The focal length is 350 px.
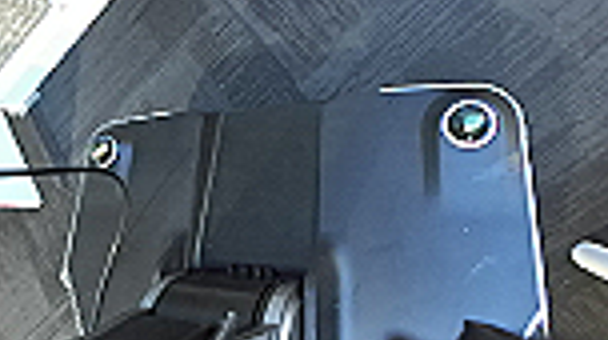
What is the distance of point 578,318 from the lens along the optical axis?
23.03 inches

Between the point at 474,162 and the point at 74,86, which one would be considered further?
the point at 74,86

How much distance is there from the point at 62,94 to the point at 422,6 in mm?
994

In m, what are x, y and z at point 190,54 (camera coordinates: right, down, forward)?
(-0.285, -0.290, 0.856)

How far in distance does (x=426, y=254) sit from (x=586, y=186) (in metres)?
0.40

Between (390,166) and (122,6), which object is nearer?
(390,166)

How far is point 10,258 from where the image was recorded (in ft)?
3.18

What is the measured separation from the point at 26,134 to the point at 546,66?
131.9 cm

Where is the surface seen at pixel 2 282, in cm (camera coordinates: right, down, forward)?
(-88.1, 32.7, 97.2)

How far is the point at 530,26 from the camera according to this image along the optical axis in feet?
2.08

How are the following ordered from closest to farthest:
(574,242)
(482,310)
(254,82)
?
(482,310) → (574,242) → (254,82)

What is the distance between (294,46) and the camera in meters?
0.77

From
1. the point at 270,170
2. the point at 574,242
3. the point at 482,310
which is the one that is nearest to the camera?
the point at 482,310

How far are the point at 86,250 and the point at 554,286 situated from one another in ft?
2.50

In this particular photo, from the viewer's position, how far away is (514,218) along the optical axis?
14.10 inches

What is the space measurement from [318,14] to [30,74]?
847 mm

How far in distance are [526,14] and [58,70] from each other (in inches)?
46.84

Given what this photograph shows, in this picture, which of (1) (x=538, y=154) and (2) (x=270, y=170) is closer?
(2) (x=270, y=170)

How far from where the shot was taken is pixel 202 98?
0.83 m

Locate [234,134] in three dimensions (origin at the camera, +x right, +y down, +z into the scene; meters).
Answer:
(-0.099, -0.051, 0.490)

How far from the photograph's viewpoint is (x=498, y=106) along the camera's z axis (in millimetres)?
389

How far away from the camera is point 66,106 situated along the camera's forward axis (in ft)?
3.21

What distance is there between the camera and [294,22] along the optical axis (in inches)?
30.52
